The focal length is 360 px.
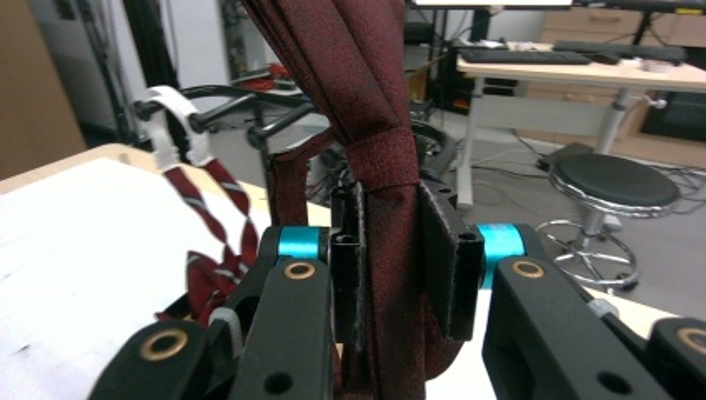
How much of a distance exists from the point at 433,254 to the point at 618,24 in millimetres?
2348

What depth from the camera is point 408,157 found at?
98 millimetres

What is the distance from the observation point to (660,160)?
200.5 cm

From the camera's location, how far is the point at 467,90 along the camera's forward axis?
2539 millimetres

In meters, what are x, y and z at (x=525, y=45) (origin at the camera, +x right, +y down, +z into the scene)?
(0.683, -0.610, 1.415)

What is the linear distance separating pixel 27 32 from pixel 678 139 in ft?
10.178

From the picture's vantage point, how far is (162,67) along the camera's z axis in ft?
4.019

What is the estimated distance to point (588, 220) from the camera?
110.9 cm

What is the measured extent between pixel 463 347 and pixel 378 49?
0.877 feet

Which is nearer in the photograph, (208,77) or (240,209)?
(240,209)

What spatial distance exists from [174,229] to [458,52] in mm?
1221

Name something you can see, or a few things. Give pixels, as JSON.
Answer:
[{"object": "striped tie", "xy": [197, 197]}, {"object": "plain dark red tie", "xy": [367, 85]}]

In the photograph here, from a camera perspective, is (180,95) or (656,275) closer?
(180,95)

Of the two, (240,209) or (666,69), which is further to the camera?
(666,69)

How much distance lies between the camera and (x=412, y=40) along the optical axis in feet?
8.607

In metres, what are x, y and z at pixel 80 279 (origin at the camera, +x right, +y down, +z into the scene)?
(-0.269, 0.078, 0.355)

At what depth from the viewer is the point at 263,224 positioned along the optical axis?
43.7 centimetres

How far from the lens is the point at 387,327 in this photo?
96 millimetres
